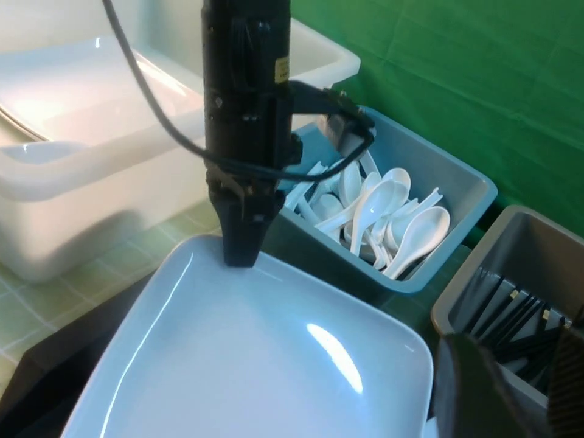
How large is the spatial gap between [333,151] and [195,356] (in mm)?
405

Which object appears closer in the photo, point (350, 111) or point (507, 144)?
point (350, 111)

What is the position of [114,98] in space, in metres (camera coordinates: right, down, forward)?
(-0.252, -0.171, 0.804)

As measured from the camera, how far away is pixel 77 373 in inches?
17.77

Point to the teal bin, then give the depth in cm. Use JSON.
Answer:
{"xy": [466, 181], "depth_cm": 69.8}

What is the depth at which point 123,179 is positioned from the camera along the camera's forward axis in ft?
1.647

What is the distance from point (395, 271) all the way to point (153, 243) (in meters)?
0.260

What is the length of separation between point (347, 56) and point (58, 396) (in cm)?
51.7

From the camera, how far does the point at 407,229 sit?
613 millimetres

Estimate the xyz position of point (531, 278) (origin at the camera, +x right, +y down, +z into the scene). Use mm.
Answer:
(300, 74, 678)

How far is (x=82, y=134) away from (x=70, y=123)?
28 millimetres

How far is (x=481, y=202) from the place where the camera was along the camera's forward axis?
0.649 m

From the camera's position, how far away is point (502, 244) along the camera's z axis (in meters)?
0.659

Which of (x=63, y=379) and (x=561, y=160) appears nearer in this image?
(x=63, y=379)

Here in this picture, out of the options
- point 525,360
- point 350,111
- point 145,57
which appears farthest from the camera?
point 145,57

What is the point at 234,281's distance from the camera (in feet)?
1.401

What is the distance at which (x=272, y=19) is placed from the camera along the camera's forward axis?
332mm

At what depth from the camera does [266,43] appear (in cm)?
33.4
